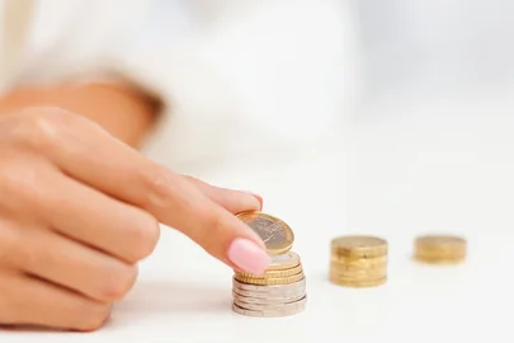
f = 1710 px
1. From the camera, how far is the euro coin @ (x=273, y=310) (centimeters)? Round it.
approx. 58 centimeters
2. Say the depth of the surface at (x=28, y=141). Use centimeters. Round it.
approx. 55 centimeters
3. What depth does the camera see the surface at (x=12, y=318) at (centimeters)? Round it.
approx. 56 centimeters
